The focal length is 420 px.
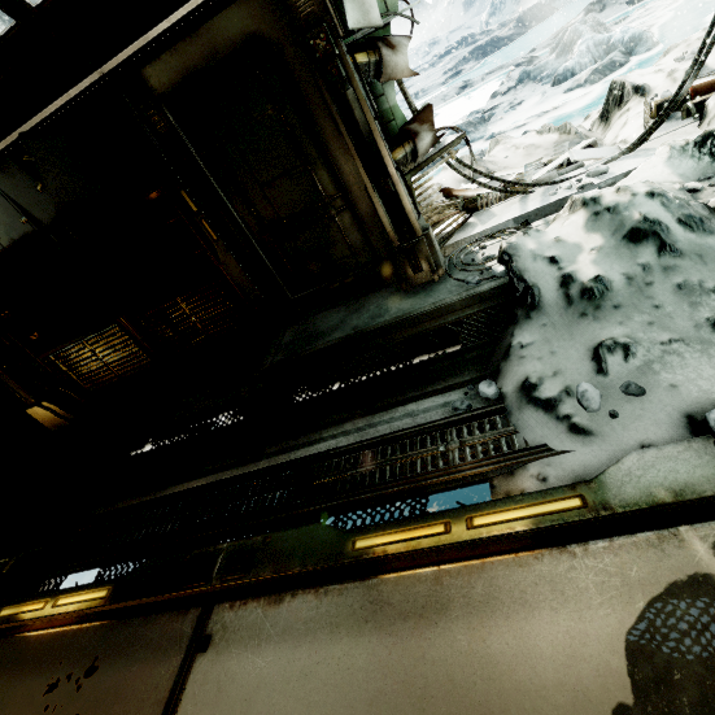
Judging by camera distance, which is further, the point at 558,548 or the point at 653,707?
the point at 558,548

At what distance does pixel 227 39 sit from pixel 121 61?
0.94m

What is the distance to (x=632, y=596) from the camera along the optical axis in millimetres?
1792

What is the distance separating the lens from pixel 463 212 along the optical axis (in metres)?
4.94

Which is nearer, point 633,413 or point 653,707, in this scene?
point 653,707

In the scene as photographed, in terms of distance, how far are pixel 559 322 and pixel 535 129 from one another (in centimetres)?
999

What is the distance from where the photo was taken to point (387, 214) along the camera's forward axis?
3.96 metres

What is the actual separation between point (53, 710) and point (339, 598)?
6.98 feet

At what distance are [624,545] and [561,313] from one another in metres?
1.60

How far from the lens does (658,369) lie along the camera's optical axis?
244 centimetres

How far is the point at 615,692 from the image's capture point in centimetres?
160

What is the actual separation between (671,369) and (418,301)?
202 centimetres

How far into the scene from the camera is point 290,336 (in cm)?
458

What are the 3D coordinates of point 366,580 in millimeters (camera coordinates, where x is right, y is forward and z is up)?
(63, 2476, -1317)

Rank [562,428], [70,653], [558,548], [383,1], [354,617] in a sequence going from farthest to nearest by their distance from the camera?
[383,1], [70,653], [562,428], [354,617], [558,548]

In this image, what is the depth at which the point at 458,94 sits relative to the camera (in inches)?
823

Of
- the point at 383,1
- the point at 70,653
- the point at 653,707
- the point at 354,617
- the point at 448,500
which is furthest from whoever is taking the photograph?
the point at 448,500

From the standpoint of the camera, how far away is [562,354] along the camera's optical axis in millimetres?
2797

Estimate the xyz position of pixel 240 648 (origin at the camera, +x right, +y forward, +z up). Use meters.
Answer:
(-0.69, 2.55, -1.73)

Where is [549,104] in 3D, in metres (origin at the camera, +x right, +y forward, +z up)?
(5.54, 11.52, 7.27)

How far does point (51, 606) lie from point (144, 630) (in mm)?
1257

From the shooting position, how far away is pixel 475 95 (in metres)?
19.7

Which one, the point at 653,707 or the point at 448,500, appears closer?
the point at 653,707
